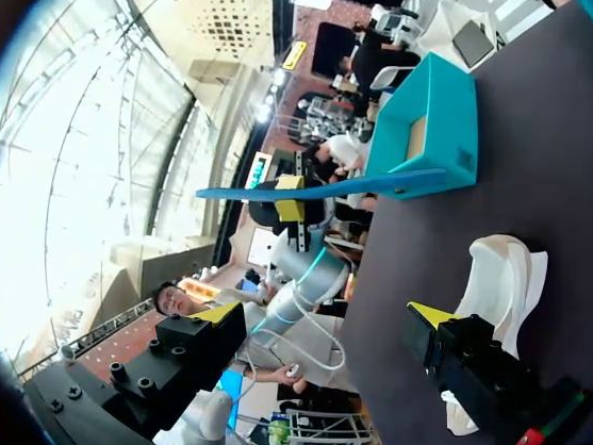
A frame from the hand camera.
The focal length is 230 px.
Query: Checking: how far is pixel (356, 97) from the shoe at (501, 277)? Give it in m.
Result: 5.082 m
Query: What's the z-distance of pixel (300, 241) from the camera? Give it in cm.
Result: 29.3 cm
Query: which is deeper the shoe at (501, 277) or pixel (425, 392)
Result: pixel (425, 392)
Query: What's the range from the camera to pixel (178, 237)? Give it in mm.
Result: 6099 mm
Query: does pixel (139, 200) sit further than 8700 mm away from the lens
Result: no
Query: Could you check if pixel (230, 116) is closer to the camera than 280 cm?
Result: no
